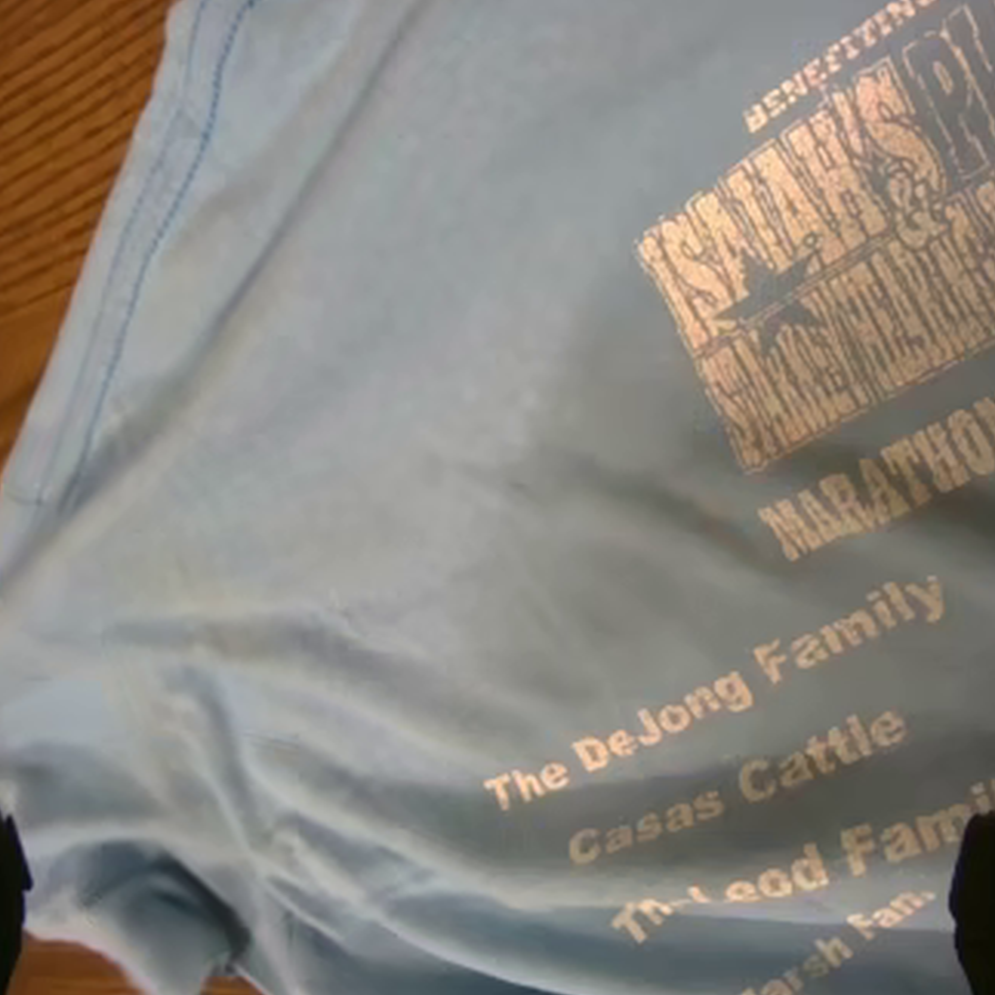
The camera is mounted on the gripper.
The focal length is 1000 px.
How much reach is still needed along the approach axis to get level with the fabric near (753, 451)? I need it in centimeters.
Looks like 10.6 cm.

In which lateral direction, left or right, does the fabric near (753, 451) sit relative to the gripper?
Right, judging by the image.

